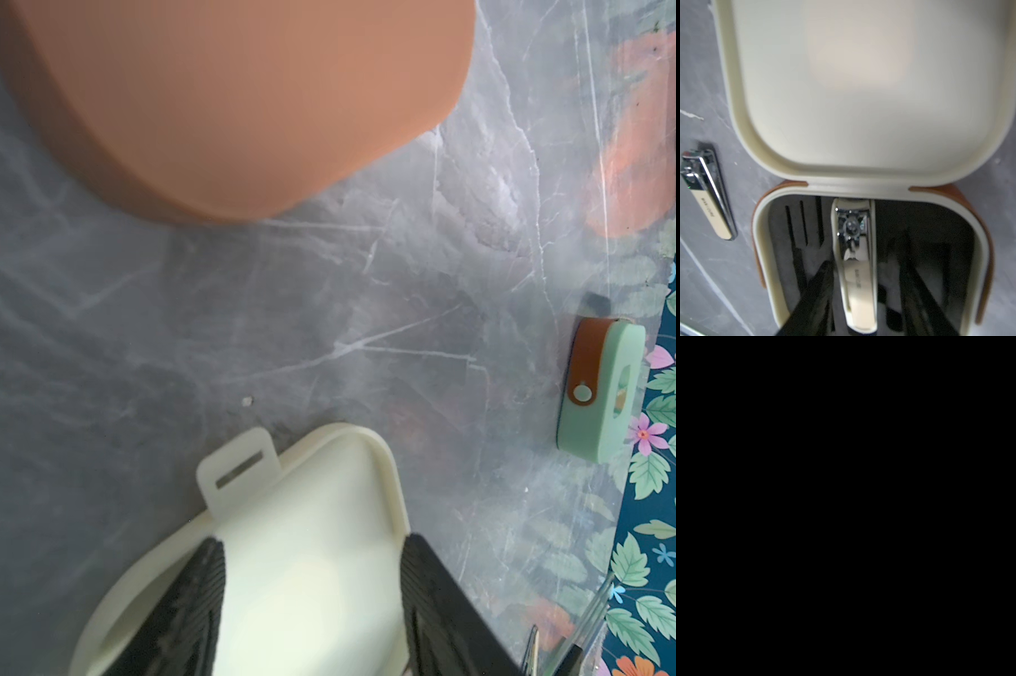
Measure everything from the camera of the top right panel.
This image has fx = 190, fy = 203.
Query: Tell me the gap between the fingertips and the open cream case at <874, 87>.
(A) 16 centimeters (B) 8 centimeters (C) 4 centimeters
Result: B
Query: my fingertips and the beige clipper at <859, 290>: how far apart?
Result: 1 centimeter.
